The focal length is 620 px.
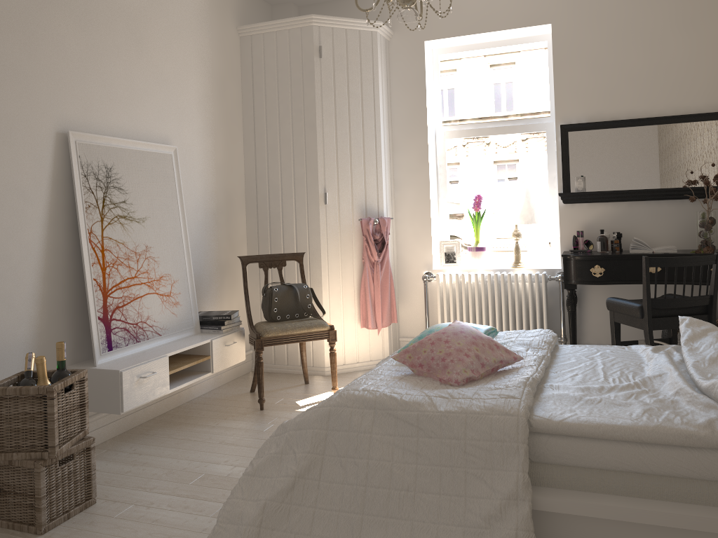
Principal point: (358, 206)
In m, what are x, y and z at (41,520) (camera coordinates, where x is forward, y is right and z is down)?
(2.27, -1.17, 1.15)

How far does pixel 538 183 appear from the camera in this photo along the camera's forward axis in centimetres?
477

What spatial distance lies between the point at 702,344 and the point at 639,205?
1.94 metres

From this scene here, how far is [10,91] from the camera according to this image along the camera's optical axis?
9.18 ft

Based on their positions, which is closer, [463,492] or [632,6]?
[463,492]

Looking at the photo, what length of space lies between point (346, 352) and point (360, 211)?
1031mm

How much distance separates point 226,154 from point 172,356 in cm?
151

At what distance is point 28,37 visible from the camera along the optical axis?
2902 millimetres

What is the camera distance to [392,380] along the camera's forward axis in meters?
2.33

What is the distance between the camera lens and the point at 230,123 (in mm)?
4505

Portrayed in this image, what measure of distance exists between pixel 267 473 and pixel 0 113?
1954 mm

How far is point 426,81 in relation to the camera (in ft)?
15.9

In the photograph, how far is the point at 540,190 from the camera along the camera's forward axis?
4.77 metres

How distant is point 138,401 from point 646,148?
357cm

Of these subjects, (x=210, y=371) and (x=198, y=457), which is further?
(x=210, y=371)

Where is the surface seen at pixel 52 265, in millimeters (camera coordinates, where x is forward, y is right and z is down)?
(2983, -1476, 285)

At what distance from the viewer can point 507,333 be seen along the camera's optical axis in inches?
117

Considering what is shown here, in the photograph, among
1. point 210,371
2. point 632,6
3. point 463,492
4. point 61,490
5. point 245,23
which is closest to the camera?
point 463,492

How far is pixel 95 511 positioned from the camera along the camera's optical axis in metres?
2.45

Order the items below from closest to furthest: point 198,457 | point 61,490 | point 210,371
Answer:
point 61,490, point 198,457, point 210,371

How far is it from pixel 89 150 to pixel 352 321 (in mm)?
2203

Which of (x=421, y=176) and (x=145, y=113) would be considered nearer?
(x=145, y=113)

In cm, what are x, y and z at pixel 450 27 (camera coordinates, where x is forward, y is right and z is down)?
(476, 70, -138)
